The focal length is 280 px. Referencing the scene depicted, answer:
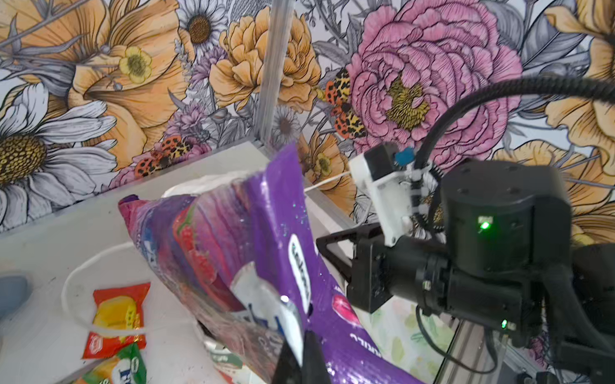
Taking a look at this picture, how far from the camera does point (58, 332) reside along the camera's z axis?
0.426 metres

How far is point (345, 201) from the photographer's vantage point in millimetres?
802

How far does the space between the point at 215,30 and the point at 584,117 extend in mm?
672

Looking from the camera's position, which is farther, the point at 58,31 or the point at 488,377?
the point at 488,377

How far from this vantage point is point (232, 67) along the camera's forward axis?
688mm

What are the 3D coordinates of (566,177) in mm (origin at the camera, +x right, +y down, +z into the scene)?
(421, -22, 462)

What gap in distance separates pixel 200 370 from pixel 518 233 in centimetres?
47.0

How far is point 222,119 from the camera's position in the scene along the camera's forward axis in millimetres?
766

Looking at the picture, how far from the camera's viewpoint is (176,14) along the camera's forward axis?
1.706ft

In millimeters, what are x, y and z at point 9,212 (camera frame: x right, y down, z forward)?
(-552, 35, 501)

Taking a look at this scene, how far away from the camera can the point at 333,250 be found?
1.103ft

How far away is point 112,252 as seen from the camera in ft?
1.726

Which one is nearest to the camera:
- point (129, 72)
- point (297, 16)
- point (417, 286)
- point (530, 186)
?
point (530, 186)

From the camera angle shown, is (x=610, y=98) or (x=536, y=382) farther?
(x=536, y=382)

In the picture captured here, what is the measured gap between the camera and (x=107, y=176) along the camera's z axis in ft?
1.999

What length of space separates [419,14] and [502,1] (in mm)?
125

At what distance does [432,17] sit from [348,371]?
0.562 meters

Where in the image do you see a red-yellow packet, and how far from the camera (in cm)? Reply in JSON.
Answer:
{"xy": [117, 317], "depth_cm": 44.1}
